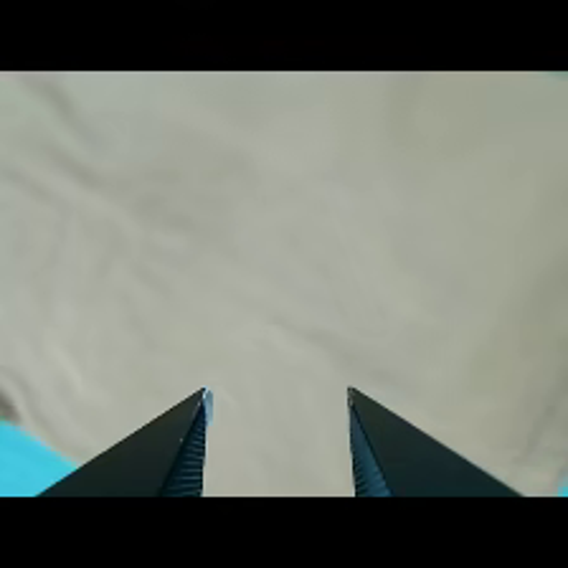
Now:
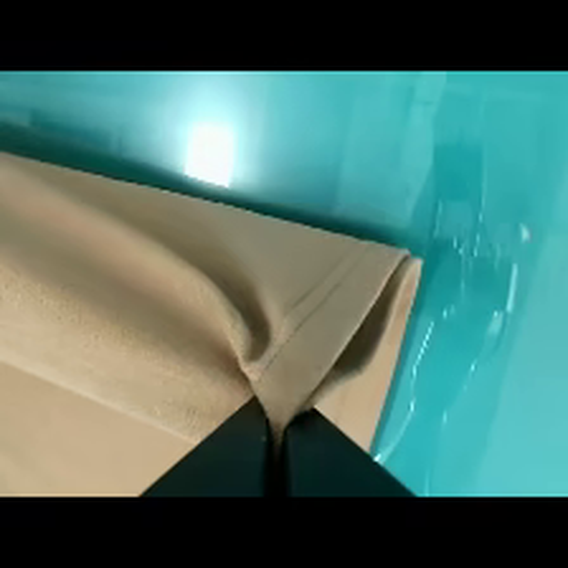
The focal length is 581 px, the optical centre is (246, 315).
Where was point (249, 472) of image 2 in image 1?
on the gripper
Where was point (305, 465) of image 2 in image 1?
on the gripper
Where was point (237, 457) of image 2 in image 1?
on the gripper
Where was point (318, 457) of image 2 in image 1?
on the gripper
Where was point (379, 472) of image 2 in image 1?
on the gripper
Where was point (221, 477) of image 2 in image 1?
on the gripper
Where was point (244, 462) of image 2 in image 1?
on the gripper
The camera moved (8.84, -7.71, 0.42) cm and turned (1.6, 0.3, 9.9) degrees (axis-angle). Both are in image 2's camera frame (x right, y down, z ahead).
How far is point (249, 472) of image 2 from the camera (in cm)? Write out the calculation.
In image 1: it moves with the camera, so can't triangulate
Estimated depth ≈ 11.4 cm
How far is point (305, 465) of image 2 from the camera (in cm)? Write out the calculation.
In image 1: it moves with the camera, so can't triangulate
Estimated depth ≈ 11.7 cm
